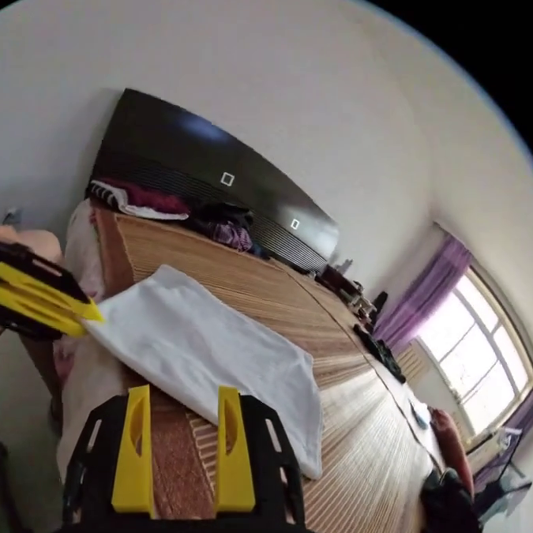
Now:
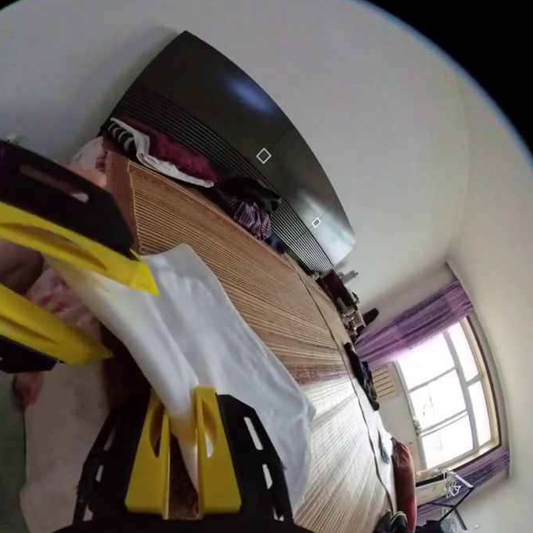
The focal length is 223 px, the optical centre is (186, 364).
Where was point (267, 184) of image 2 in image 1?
[236, 202]
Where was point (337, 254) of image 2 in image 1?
[326, 248]
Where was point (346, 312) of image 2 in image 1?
[351, 300]
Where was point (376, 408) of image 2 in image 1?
[402, 381]
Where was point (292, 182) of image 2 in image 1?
[263, 195]
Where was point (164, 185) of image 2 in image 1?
[146, 226]
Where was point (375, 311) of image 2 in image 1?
[384, 294]
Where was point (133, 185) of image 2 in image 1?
[121, 230]
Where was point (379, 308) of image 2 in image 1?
[387, 290]
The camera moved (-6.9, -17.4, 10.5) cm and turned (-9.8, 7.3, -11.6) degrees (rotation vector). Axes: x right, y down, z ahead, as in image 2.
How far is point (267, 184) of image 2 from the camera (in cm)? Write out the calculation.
Same point in image 1: (236, 202)
Lens distortion: too large to triangulate
Estimated depth ~ 152.5 cm
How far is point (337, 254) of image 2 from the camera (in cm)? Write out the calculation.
Same point in image 1: (326, 248)
Lens distortion: too large to triangulate
Estimated depth ~ 256.3 cm
